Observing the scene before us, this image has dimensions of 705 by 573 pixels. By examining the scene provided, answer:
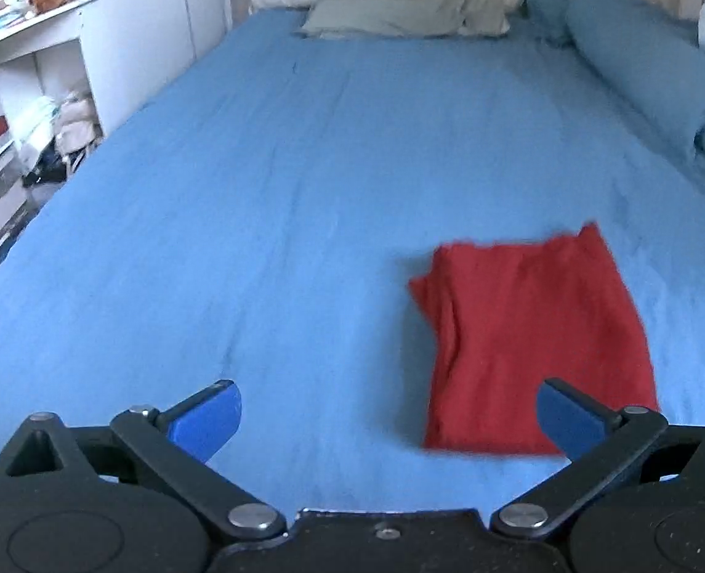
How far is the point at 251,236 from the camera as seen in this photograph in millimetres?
558

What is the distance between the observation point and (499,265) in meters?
0.457

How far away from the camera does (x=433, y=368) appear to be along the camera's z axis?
1.226ft

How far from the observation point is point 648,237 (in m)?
0.518

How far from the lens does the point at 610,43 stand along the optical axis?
899 millimetres

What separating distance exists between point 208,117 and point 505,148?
0.567 meters

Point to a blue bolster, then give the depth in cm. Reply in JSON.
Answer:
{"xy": [641, 55], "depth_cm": 77.9}

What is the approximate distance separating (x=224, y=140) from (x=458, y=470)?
26.22 inches

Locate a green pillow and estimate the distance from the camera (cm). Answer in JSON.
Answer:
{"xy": [407, 12], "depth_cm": 121.8}

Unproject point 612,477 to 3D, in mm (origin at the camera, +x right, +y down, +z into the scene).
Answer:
(45, 34, 65)

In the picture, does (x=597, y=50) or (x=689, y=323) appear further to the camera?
(x=597, y=50)

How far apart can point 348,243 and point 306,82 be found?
594 mm

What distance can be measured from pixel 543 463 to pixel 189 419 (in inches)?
12.21

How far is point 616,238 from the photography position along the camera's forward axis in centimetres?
51.9

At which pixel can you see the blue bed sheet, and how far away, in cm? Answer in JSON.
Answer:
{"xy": [271, 197], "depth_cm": 61.9}

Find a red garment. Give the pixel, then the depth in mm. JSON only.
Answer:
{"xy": [536, 339], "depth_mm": 389}

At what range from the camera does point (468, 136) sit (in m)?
0.729

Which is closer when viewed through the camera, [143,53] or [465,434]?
[465,434]

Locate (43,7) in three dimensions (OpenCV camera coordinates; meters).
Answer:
(-0.746, -0.639, 0.734)

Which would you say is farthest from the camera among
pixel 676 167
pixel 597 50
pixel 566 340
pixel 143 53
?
pixel 143 53

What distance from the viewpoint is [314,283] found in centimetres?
48.9
